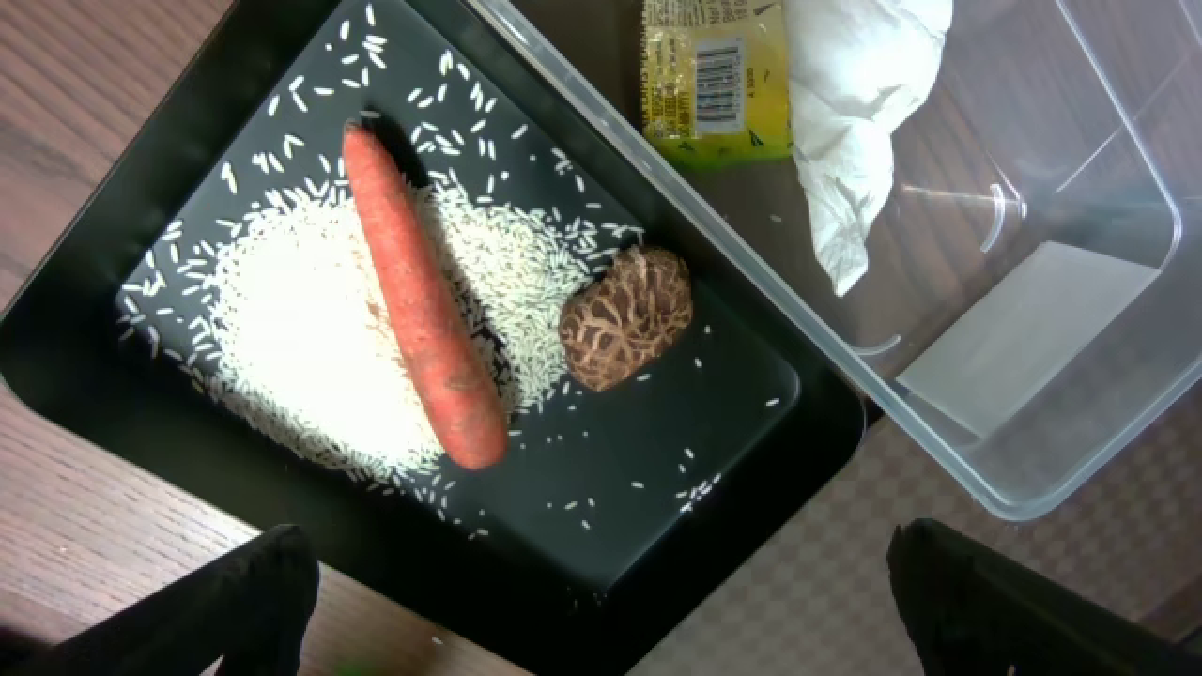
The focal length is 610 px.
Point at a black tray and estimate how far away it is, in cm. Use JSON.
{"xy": [566, 594], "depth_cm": 30.9}
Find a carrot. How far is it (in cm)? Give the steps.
Pixel: (453, 382)
Edges: (344, 134), (488, 464)
Apparent size = √((488 − 344)² + (464 − 134)²) = 360 px
Physical size ≈ 13.2 cm
Depth = focal length × physical size / apparent size = 610 × 13.2 / 360 = 22.4 cm
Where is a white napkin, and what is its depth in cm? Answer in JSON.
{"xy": [866, 44], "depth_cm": 21.7}
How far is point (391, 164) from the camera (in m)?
0.211
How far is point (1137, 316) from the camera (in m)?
0.226
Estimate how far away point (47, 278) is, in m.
0.181
